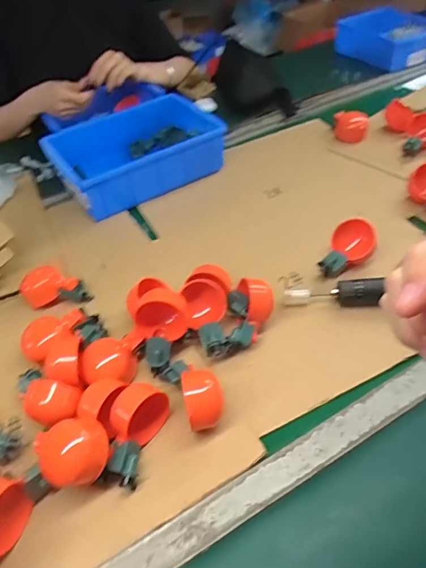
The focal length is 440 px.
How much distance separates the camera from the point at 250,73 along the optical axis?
105.5 centimetres

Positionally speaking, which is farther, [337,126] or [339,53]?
[339,53]

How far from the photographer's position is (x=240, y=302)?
566 mm

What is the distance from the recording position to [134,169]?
29.38 inches

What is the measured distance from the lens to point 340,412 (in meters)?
0.48

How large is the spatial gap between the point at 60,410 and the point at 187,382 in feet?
0.46

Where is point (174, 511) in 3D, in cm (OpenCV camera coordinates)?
(-3.8, 22.0, 42.7)

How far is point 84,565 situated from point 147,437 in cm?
12.5

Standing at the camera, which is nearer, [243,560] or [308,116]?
[243,560]

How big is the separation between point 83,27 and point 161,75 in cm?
22.8

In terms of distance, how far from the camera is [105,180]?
2.428 feet

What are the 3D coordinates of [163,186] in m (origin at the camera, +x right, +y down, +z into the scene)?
(-0.089, -0.176, 0.800)

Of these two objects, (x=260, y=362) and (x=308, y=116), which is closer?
(x=260, y=362)

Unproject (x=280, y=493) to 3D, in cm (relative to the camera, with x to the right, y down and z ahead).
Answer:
(6.5, 20.2, 42.6)

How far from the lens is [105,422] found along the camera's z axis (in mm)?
457

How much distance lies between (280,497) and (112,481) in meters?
0.17

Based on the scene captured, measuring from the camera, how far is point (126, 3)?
1046 mm

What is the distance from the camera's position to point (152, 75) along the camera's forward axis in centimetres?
99.6

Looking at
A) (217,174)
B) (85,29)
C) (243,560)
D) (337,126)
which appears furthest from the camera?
(85,29)

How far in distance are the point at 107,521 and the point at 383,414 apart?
0.30m

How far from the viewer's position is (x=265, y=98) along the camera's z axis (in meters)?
1.08

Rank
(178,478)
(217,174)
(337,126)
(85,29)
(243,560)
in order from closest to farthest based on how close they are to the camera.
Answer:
1. (243,560)
2. (178,478)
3. (217,174)
4. (337,126)
5. (85,29)

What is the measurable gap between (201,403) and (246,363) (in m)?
0.11
